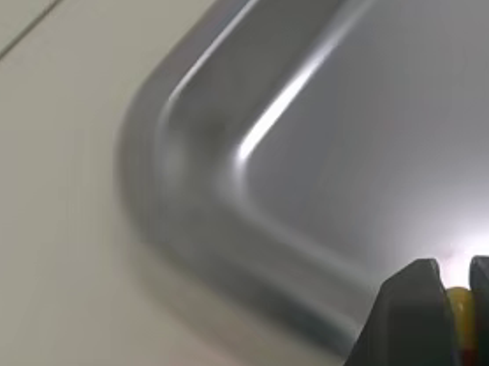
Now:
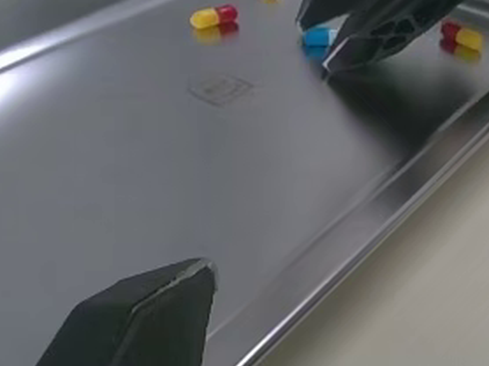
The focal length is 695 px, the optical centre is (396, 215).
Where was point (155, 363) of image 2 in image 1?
on the gripper
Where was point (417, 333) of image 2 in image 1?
out of view
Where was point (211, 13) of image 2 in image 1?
out of view
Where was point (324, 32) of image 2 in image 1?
out of view
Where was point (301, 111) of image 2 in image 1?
out of view
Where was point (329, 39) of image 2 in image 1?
out of view
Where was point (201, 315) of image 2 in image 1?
on the gripper
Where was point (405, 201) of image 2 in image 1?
out of view
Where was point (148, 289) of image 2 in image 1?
on the gripper
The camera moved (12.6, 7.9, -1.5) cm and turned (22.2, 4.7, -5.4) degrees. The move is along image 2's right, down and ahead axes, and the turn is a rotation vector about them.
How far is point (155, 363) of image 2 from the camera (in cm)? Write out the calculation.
In image 1: it moves with the camera, so can't triangulate
Depth by eye ≈ 7.7 cm
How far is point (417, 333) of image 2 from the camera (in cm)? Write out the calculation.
In image 1: out of view, so can't triangulate
Depth by eye ≈ 19.7 cm
